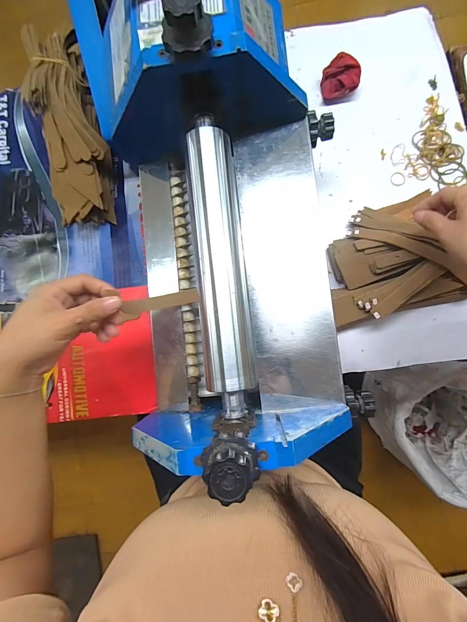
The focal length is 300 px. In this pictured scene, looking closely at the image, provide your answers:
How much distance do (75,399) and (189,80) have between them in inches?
18.22

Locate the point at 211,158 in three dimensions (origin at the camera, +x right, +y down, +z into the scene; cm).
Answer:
(-2.3, -15.7, 30.9)

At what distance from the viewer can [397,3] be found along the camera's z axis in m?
1.265

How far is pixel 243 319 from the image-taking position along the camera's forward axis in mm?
298

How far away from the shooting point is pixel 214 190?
30.6 cm

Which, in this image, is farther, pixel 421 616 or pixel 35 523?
pixel 35 523

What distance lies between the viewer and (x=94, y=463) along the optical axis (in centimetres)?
118.7

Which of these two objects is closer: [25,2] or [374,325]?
[374,325]

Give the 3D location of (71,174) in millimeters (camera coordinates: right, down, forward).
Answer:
(-236, -199, 435)

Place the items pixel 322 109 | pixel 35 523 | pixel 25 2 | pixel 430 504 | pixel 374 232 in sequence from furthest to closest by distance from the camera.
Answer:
pixel 25 2, pixel 430 504, pixel 322 109, pixel 374 232, pixel 35 523

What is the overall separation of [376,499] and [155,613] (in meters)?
1.306

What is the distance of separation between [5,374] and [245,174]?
313 mm

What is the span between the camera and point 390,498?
3.792ft

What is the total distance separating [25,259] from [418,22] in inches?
29.64

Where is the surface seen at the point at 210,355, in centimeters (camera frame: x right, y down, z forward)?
(-2.2, 4.3, 29.1)

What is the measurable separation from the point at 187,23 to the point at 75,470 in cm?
139.1

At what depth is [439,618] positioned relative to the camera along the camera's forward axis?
17.5 cm

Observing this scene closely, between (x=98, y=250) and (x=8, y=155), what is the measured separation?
0.233 meters

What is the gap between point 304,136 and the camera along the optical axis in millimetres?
345

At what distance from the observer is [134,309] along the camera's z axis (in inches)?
13.81

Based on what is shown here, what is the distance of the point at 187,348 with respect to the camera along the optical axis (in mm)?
362

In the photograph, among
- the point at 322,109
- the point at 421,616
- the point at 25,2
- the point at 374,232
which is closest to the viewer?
the point at 421,616

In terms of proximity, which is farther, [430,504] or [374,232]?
[430,504]
